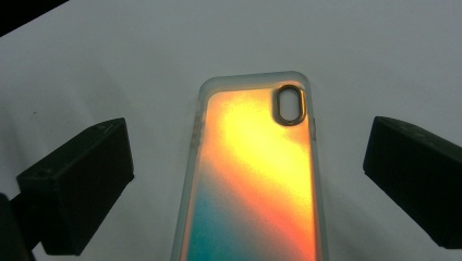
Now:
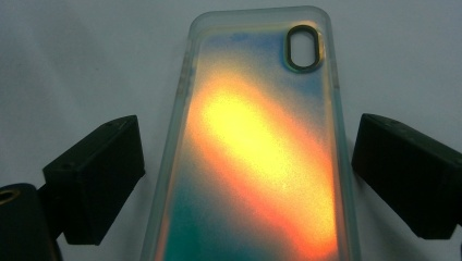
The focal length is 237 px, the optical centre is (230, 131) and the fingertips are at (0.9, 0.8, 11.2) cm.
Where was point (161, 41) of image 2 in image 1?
[177, 100]
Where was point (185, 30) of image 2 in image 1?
[196, 92]
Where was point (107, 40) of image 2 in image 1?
[134, 99]
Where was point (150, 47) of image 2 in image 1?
[169, 105]
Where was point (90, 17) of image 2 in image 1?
[121, 80]
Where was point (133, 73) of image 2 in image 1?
[155, 127]
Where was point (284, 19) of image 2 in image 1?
[274, 80]
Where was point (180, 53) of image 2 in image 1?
[192, 111]
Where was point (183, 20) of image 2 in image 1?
[194, 82]
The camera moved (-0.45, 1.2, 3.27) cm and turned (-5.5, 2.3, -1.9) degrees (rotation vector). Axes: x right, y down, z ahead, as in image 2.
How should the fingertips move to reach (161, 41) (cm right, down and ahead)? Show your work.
In image 1: (177, 100)
Lens distortion: small
With the camera's turn undone = (177, 100) rotated by (5.5, -2.3, 1.9) degrees = (167, 74)
Parallax in y = 74 - 41 = 33 px
Pixels from centre = 74 - 131 = -57 px
Depth = (focal length × move down - pixels from centre × move ahead) / parallax = (237 × 1.2 - (-57) × 3.27) / 33 = (284.4 - (-186.39)) / 33 = 470.79 / 33 = 14.3 cm
Right of the camera = (x - centre x) × depth / focal length = (161 - 230) × 14.3 / 237 = -4.2 cm
Down from the camera = (y - centre y) × depth / focal length = (41 - 131) × 14.3 / 237 = -5.4 cm
From the fingertips = (right, down, depth) - fingertips = (-4.2, -5.4, 14.3) - (0.9, 0.8, 11.2) = (-5.1, -6.2, 3.1) cm
Between the fingers? no
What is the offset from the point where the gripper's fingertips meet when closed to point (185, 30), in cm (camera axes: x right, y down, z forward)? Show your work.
In image 1: (196, 92)
Lens distortion: small
With the camera's turn undone = (196, 92) rotated by (5.5, -2.3, 1.9) degrees = (187, 67)
Parallax in y = 67 - 30 = 37 px
Pixels from centre = 67 - 131 = -64 px
Depth = (focal length × move down - pixels from centre × move ahead) / parallax = (237 × 1.2 - (-64) × 3.27) / 37 = (284.4 - (-209.28)) / 37 = 493.68 / 37 = 13.3 cm
Right of the camera = (x - centre x) × depth / focal length = (185 - 230) × 13.3 / 237 = -2.5 cm
Down from the camera = (y - centre y) × depth / focal length = (30 - 131) × 13.3 / 237 = -5.7 cm
From the fingertips = (right, down, depth) - fingertips = (-2.5, -5.7, 13.3) - (0.9, 0.8, 11.2) = (-3.4, -6.5, 2.1) cm
Between the fingers? no
